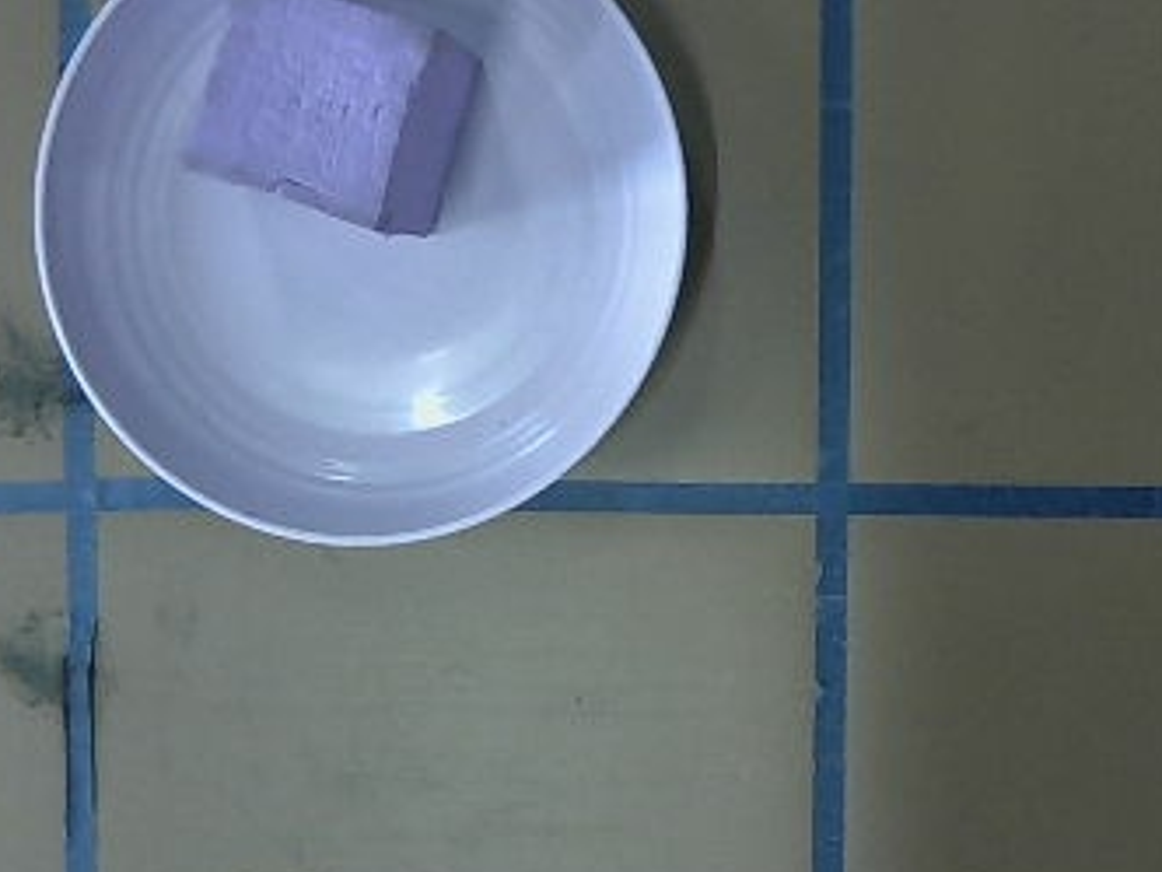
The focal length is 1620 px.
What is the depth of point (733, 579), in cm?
50.5
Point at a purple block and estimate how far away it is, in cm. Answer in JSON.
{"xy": [334, 96], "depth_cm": 44.7}
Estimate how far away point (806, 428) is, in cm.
50.2
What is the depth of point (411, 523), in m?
0.486
